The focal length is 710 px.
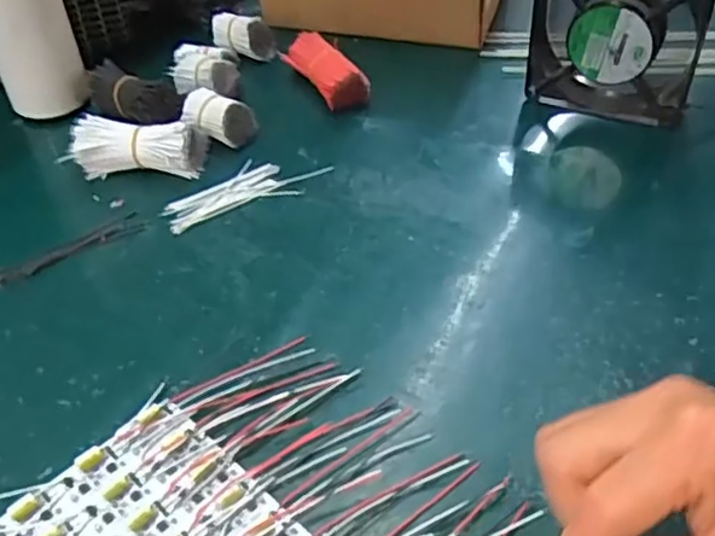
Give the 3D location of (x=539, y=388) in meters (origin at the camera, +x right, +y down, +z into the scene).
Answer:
(0.098, 0.065, 0.380)

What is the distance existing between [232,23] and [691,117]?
388 millimetres

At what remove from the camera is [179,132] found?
0.514m

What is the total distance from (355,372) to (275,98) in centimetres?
29.2

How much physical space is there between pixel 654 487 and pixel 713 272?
9.51 inches

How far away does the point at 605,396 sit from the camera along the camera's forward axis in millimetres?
375

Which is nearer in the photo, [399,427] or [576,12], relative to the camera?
[399,427]

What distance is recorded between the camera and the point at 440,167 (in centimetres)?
51.7

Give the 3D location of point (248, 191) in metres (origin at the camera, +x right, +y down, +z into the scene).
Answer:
(-0.078, -0.054, 0.507)

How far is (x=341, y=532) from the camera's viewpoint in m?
0.326

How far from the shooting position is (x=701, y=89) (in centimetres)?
56.8

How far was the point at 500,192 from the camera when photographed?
1.625 feet

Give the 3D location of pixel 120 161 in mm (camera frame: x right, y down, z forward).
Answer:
(-173, -78, 521)

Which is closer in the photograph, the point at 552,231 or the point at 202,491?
the point at 202,491

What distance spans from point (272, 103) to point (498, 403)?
328mm

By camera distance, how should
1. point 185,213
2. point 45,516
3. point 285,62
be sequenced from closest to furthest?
1. point 45,516
2. point 185,213
3. point 285,62

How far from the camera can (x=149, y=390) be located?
0.391m

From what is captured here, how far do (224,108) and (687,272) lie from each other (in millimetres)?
341

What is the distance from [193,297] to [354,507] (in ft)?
0.566

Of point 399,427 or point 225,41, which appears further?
point 225,41

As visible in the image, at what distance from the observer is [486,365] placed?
0.391 m

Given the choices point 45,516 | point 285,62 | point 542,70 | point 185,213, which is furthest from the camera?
point 285,62

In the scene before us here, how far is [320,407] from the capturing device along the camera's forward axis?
14.75 inches
